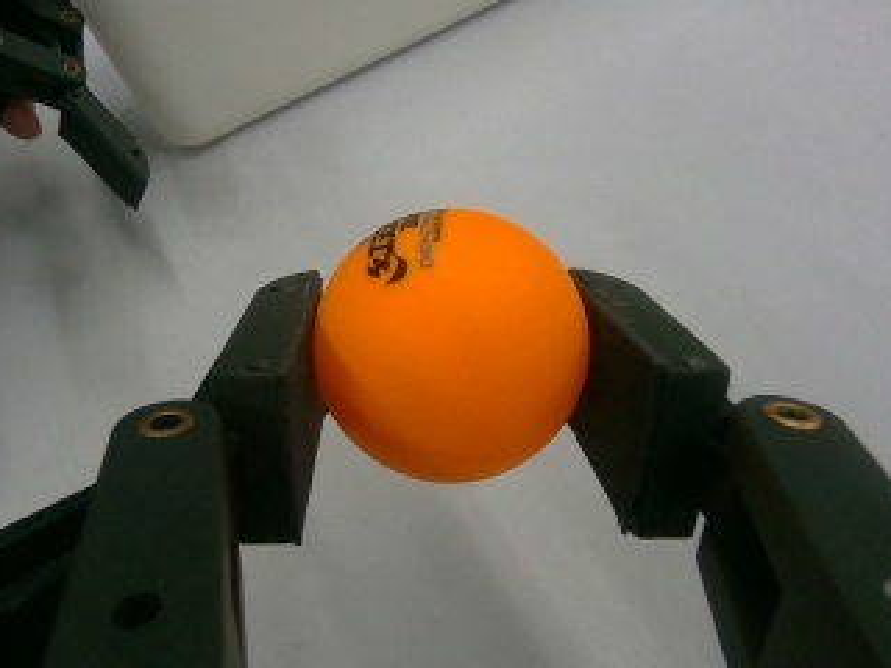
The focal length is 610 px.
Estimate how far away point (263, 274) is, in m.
0.231
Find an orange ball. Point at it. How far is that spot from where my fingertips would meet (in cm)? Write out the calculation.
Where the fingertips would meet: at (447, 380), depth ≈ 11.2 cm
Orange ball: at (452, 332), depth ≈ 8.2 cm
Ahead = object depth - fingertip depth = 8.2 - 11.2 = -3.0 cm
Right of the fingertips ≈ -0.2 cm
Down from the fingertips ≈ -0.9 cm
Total distance = sqrt(ahead^2 + right^2 + down^2) = sqrt((-3.0)^2 + (-0.2)^2 + (-0.9)^2) = 3.1 cm
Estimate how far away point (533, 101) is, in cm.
26.5
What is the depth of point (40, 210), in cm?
28.1
